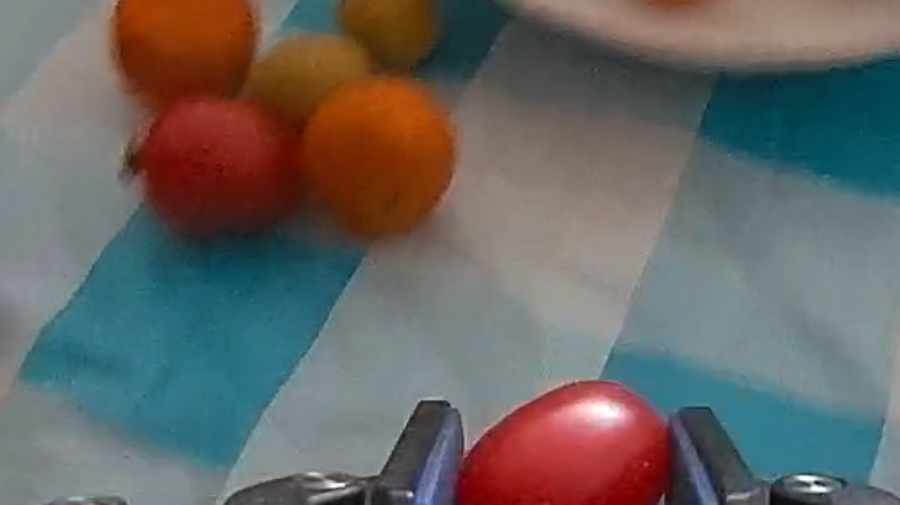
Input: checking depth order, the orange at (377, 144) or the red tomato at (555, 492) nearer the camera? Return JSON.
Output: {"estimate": "red tomato"}
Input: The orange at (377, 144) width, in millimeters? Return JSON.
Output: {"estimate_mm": 32}
